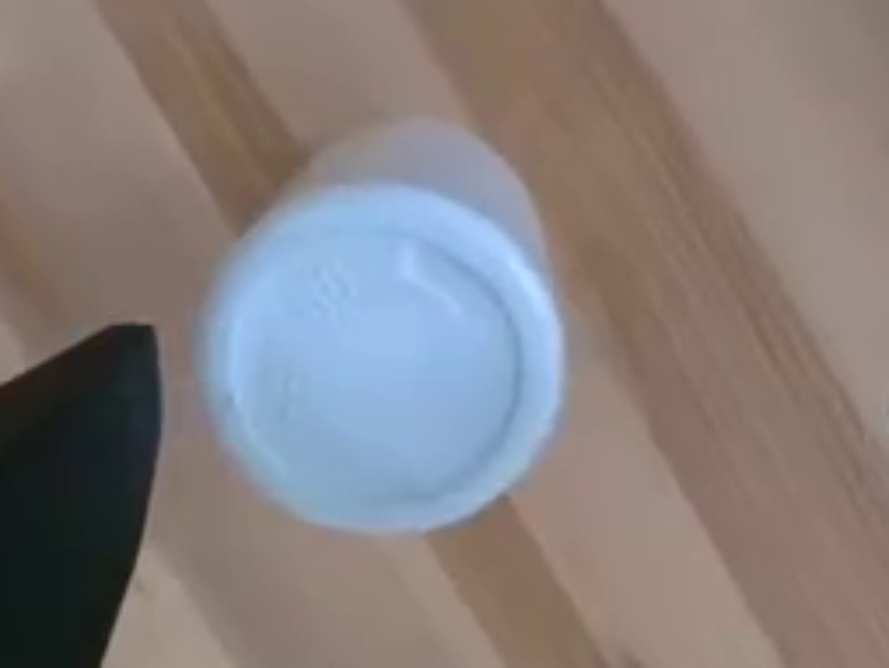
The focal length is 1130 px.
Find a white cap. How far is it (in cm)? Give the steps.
Position in the image: (383, 334)
Endpoints: (203, 380), (552, 292)
Size in pixels = sqrt((552 - 203)^2 + (380 - 292)^2) = 360 px
Actual size: about 3.8 cm
Distance = focal length * actual size / size in pixels = 1130 * 3.8 / 360 = 11.9 cm
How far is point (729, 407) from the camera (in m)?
0.192
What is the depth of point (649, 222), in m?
0.187
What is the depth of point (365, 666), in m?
0.205
